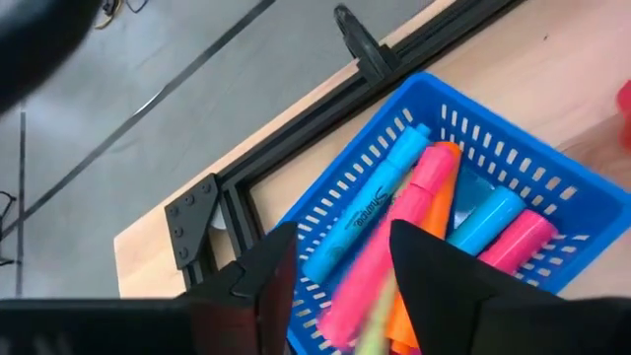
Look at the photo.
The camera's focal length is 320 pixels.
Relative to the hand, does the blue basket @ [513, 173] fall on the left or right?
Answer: Right
